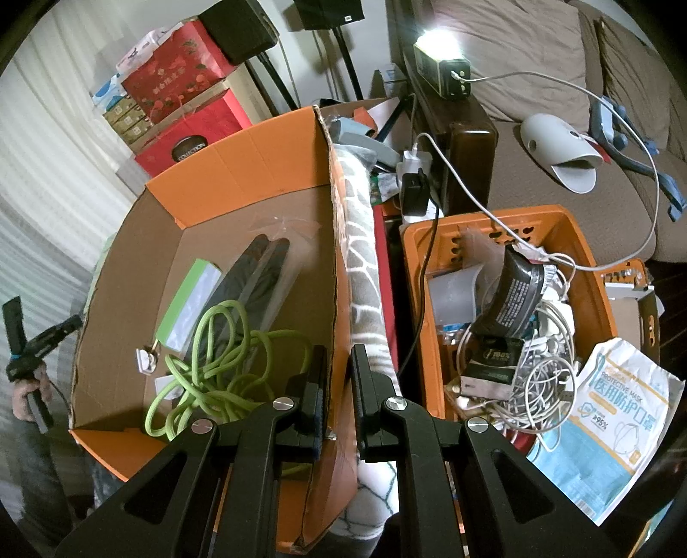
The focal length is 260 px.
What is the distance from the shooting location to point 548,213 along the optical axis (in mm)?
251

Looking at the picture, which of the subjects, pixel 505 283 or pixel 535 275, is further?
pixel 505 283

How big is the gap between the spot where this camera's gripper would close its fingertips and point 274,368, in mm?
87

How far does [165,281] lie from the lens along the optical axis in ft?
0.94

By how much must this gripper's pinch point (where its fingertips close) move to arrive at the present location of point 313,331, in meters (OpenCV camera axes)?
(-0.020, -0.001, 0.074)

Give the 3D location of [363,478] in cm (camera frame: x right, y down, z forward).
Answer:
(1.8, 13.0, 14.4)

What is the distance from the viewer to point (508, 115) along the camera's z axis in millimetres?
488

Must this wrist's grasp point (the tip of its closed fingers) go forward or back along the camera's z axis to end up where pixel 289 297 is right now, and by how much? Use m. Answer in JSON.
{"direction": "forward", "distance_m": 0.094}

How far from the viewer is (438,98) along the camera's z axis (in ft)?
1.17

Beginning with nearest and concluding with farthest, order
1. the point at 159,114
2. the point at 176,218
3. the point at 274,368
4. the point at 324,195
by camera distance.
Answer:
1. the point at 274,368
2. the point at 324,195
3. the point at 176,218
4. the point at 159,114

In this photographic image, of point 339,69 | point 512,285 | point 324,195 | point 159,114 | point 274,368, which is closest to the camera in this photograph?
point 274,368

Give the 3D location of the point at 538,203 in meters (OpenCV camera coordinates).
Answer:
(0.390, -0.160, 0.387)

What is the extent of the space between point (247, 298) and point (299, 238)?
7.6cm

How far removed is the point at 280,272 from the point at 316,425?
0.588ft

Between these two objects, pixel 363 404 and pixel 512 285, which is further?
pixel 512 285

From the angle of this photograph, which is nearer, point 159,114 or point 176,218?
point 176,218

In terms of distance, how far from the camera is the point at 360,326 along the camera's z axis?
197 millimetres

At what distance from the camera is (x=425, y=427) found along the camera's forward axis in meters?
0.07

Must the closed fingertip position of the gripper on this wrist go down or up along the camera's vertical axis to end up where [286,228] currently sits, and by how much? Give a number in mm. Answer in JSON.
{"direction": "up", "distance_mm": 95}

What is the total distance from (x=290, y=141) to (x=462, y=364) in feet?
0.98

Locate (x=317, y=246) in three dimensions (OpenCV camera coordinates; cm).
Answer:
(-1.8, -3.6, 24.0)

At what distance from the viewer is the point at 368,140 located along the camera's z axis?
1.730 ft

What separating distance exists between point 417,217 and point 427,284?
0.20 m

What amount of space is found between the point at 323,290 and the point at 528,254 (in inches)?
8.21

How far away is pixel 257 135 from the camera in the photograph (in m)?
0.22

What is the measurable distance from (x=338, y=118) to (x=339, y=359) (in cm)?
67.8

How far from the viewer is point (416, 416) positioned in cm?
7.2
